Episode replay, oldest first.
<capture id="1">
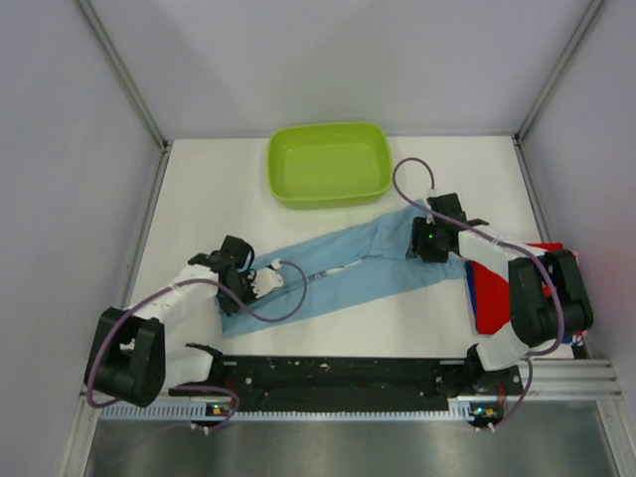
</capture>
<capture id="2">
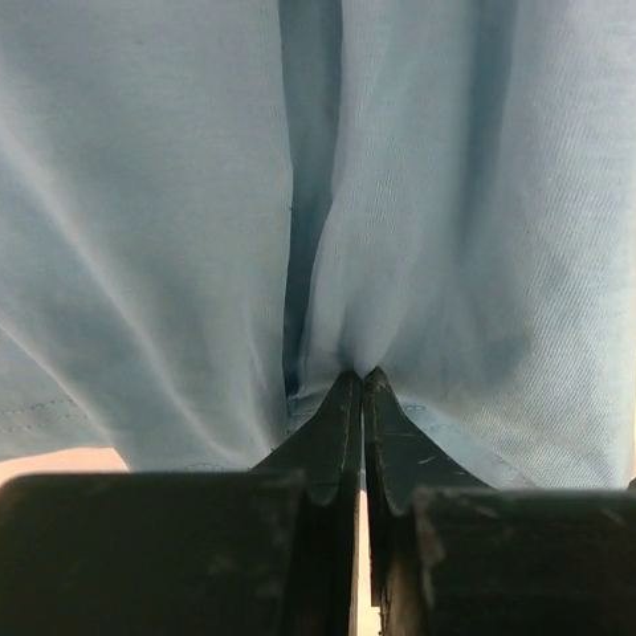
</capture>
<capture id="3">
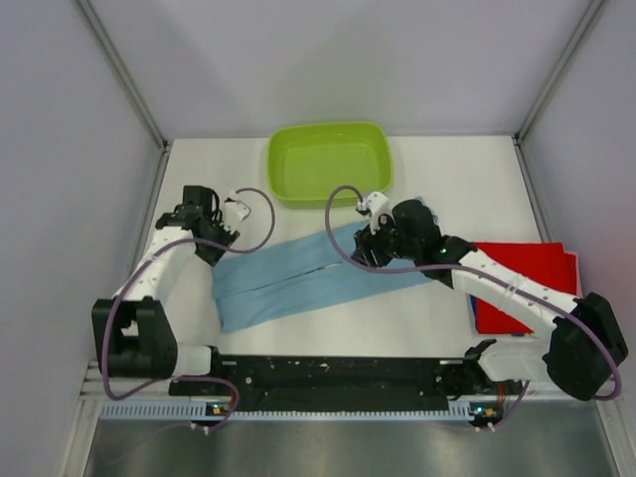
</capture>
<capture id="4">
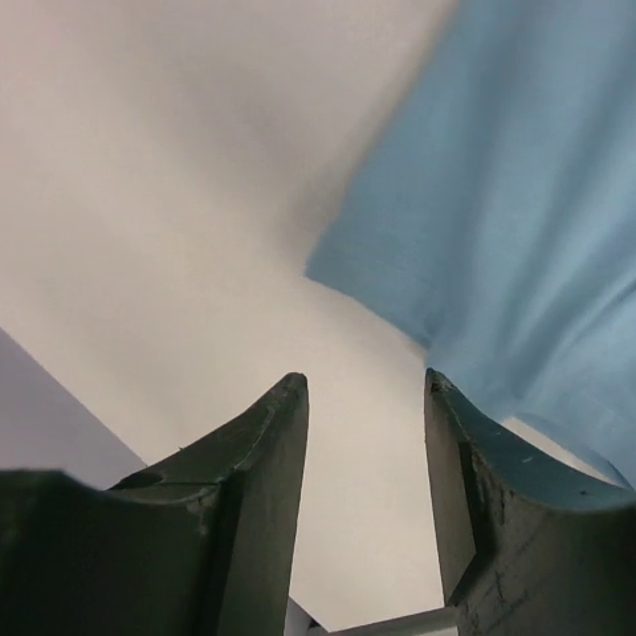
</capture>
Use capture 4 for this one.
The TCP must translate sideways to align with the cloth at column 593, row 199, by 84 millimetres to the right.
